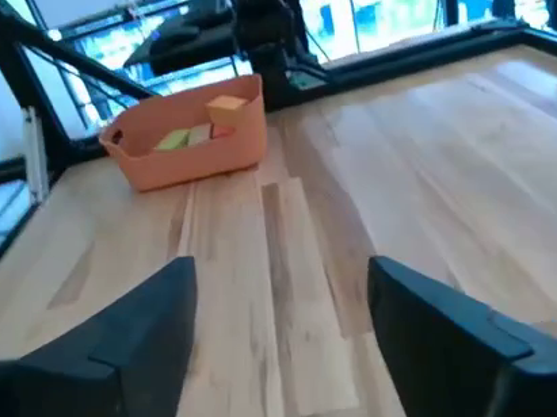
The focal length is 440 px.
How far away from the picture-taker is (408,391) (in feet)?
0.291

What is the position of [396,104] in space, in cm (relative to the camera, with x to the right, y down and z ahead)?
(15.4, -13.7, 59.2)

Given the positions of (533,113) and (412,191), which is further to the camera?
(533,113)

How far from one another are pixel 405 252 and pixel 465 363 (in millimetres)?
294

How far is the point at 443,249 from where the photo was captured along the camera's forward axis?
1.143 ft

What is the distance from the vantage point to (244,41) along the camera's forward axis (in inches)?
24.18

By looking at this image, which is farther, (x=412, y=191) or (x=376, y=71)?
(x=376, y=71)

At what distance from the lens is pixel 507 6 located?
2346mm

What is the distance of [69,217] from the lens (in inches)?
21.46

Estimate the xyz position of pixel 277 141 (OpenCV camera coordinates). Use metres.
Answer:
(-0.003, -0.089, 0.587)

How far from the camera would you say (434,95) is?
58.8 centimetres

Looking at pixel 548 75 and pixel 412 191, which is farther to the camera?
pixel 548 75

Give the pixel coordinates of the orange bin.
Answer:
(190, 137)

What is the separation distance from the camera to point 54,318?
0.382 meters

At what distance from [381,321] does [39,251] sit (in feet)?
1.607

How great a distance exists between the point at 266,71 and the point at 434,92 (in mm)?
236

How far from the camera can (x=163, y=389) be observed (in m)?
0.078

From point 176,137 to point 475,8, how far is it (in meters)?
2.485
